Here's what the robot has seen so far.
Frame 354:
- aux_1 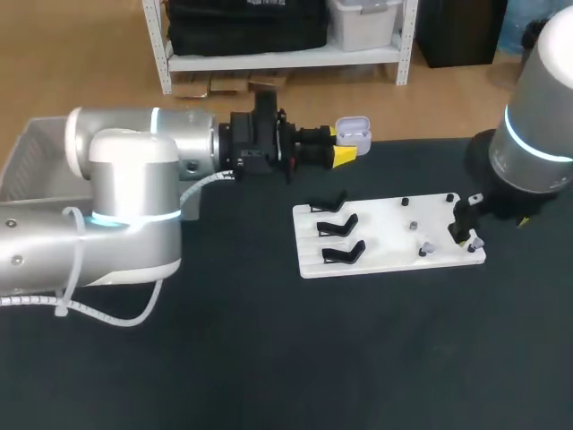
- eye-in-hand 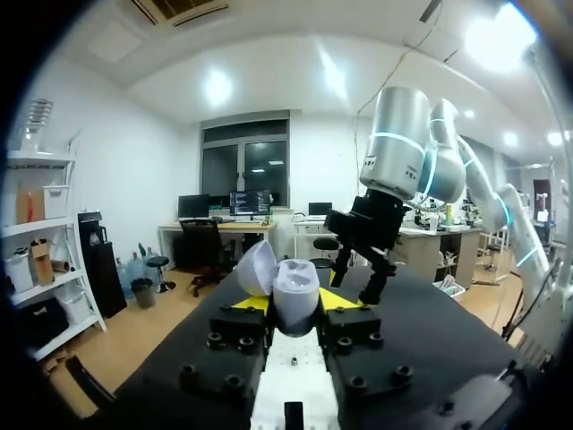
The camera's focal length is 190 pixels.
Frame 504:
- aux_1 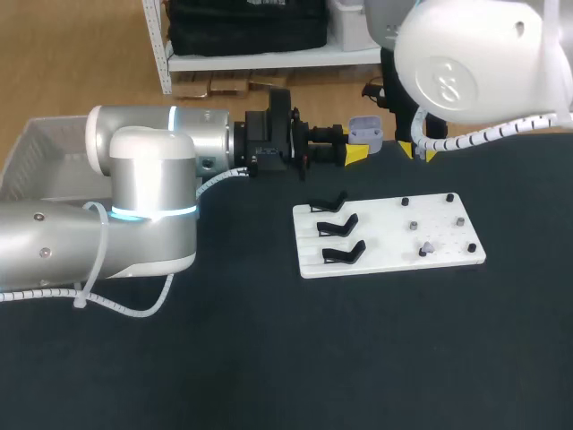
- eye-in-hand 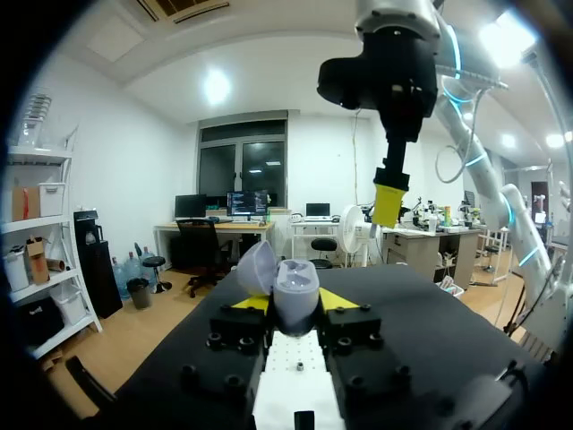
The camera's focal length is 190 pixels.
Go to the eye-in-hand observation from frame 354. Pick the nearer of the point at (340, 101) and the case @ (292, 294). case @ (292, 294)
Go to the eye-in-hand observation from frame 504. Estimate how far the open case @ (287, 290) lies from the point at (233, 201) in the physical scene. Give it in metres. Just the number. 2.51
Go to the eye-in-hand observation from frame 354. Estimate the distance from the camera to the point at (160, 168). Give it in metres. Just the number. 2.21
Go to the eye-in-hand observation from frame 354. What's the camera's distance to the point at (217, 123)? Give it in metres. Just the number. 2.81
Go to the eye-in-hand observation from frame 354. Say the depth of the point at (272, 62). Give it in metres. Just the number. 1.46
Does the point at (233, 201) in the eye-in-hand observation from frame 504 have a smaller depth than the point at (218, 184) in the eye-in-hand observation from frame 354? yes
